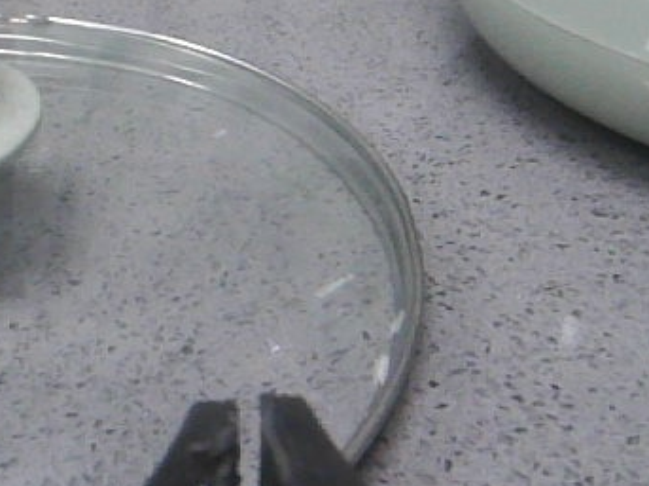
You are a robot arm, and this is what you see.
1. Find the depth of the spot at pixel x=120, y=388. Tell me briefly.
The spot at pixel x=120, y=388 lies at roughly 18.6 centimetres from the camera.
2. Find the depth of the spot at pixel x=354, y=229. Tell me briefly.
The spot at pixel x=354, y=229 lies at roughly 24.0 centimetres from the camera.
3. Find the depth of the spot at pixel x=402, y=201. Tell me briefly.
The spot at pixel x=402, y=201 lies at roughly 25.0 centimetres from the camera.
